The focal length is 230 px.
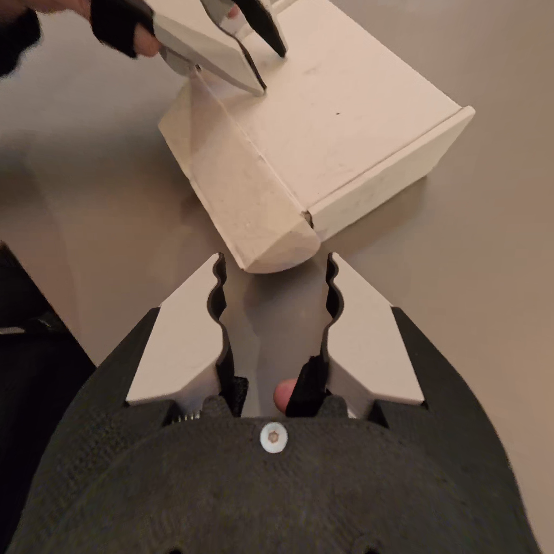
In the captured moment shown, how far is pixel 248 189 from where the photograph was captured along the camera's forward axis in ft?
0.480

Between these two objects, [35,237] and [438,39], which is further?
[35,237]

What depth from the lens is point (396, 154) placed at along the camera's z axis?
0.417ft

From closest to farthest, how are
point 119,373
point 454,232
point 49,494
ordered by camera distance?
point 49,494
point 119,373
point 454,232

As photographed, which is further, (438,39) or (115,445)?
(438,39)

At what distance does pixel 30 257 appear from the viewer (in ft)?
0.755

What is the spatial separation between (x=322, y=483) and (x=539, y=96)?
0.287 meters

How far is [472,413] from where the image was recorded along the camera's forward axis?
0.058 m

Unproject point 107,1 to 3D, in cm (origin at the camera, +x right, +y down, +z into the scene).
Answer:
(-8.4, -13.6, 11.5)

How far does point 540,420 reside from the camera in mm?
131

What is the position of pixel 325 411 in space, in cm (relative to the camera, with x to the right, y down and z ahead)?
(1.2, 3.3, 5.8)

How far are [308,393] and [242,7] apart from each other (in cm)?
23.5

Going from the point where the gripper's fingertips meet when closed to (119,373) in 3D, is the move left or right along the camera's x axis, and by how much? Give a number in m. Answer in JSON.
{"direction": "left", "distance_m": 0.045}

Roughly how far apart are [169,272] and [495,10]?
1.166 ft

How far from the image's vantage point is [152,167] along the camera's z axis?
227 mm

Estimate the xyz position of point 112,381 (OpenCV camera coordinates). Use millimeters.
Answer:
(-45, 29, 64)

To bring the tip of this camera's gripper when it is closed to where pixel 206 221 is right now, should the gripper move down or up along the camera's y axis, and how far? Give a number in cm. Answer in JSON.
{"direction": "up", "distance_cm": 3.3}

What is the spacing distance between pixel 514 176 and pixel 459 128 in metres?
0.073

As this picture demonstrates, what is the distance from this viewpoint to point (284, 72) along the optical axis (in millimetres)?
155

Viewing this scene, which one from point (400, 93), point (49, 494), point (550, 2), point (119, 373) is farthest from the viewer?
point (550, 2)

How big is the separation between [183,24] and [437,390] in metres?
0.196

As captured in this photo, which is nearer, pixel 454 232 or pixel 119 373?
pixel 119 373

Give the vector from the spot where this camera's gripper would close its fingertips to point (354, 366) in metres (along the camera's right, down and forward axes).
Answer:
(0.022, 0.041, -0.084)

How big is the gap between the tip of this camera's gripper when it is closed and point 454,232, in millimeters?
126

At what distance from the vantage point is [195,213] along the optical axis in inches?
8.15

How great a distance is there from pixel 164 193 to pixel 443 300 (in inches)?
9.59

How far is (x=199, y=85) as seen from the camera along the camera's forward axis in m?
0.167
